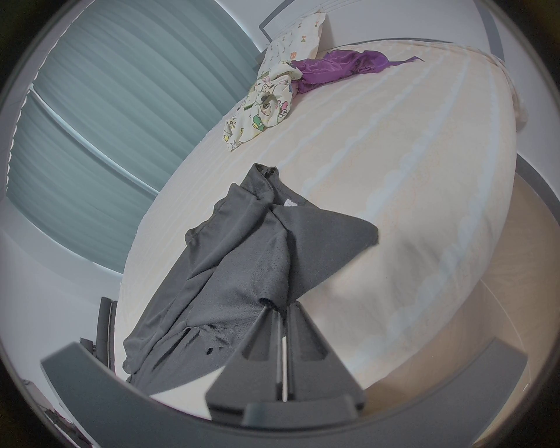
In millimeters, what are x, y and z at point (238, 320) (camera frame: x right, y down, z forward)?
(-40, 94, 129)

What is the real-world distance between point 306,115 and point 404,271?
12.23 inches

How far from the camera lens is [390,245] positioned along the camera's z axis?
0.325 ft

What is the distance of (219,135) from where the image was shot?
0.659 meters

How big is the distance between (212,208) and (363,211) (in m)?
0.263

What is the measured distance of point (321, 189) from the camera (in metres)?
0.161

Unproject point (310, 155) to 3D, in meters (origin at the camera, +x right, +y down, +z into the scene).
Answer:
(0.043, -0.097, 0.199)

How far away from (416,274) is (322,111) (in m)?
0.298

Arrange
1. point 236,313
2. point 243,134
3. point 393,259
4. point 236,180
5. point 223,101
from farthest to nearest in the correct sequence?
point 223,101 → point 243,134 → point 236,180 → point 236,313 → point 393,259

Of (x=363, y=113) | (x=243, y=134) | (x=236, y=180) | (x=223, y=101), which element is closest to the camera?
(x=363, y=113)

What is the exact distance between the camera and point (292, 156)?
221 mm

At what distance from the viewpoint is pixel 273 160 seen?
243mm

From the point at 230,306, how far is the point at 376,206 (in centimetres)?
16.8

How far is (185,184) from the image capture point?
1.813ft

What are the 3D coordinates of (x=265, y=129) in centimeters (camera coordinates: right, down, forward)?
(-3.5, -23.8, 34.1)

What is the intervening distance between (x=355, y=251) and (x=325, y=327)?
62mm

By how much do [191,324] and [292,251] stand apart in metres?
0.159

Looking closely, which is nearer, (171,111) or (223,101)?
(171,111)

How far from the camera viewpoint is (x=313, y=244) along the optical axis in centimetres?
12.5

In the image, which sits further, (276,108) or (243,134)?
(243,134)

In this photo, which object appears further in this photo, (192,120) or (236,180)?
(192,120)

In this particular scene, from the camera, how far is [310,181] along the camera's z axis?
175 mm

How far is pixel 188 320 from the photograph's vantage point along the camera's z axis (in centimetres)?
15.7
